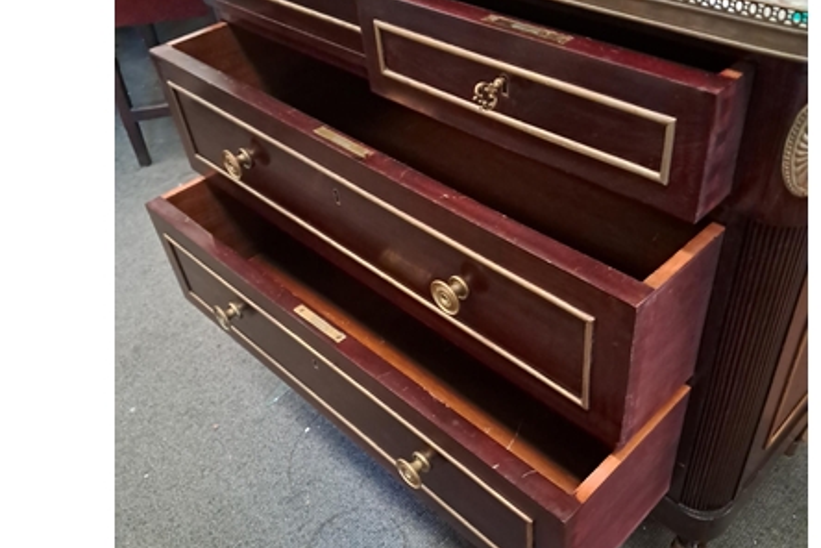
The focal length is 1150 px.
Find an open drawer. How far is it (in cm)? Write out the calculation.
Location: (448, 230)
Endpoints: (154, 52), (692, 369)
Apparent size = sqrt((692 - 154)^2 + (369 - 52)^2) = 624 px
Actual size ≈ 77.7 cm
Distance from the camera = focal length * actual size / apparent size = 1150 * 77.7 / 624 = 143.2 cm
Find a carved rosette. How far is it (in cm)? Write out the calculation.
Location: (797, 156)
Endpoints: (796, 195), (807, 104)
Apparent size = sqrt((807 - 796)^2 + (195 - 104)^2) = 92 px
Actual size ≈ 9.6 cm
Distance from the camera = focal length * actual size / apparent size = 1150 * 9.6 / 92 = 120.0 cm
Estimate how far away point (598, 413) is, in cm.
133.7
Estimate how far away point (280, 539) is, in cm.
186.9
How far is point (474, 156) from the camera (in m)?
1.745
